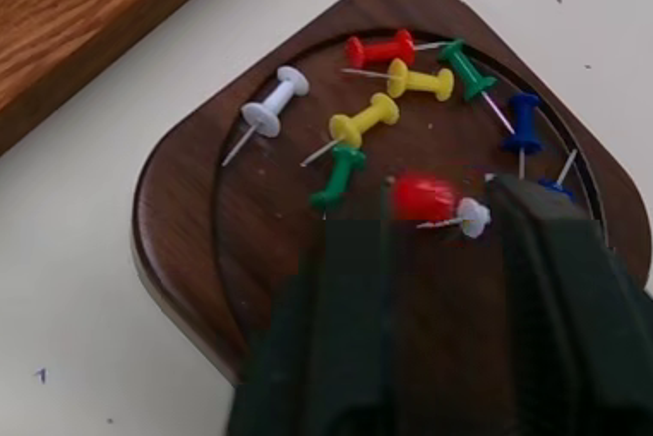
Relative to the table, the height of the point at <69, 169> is 0 inches.
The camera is 5 inches above the table.
